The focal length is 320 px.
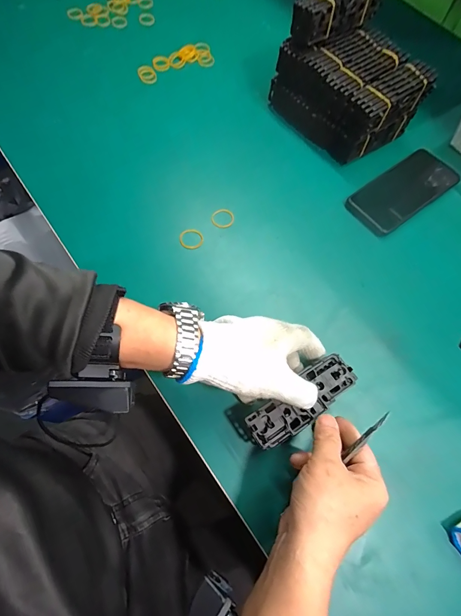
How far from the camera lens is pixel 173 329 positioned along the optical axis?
0.270 meters

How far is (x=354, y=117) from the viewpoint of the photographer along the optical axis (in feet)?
1.575

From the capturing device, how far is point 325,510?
245mm

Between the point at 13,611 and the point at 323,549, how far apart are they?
0.734 feet

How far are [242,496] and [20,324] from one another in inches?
10.55

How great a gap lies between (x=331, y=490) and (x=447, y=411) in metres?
0.209

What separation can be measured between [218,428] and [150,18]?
29.66 inches

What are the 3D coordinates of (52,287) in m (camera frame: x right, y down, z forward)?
(-0.135, -0.014, 0.236)

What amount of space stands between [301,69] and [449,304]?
0.383 m

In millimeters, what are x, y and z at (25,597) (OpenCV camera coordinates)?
(-146, 206, 201)

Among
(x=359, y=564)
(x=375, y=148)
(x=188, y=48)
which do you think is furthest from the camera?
(x=188, y=48)

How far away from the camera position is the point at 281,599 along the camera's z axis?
219 mm

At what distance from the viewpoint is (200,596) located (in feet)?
0.773

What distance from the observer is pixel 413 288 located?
0.450m

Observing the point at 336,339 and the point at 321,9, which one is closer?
the point at 336,339

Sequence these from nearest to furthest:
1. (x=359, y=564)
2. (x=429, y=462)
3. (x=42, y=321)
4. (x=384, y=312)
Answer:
(x=42, y=321), (x=359, y=564), (x=429, y=462), (x=384, y=312)

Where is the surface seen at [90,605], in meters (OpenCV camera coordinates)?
(-0.124, 0.263, 0.254)

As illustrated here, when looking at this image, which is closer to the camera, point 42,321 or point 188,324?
point 42,321

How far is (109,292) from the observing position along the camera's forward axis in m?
0.264

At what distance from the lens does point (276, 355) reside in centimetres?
29.7

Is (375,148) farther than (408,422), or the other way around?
(375,148)

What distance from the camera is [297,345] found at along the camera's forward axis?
32.7cm
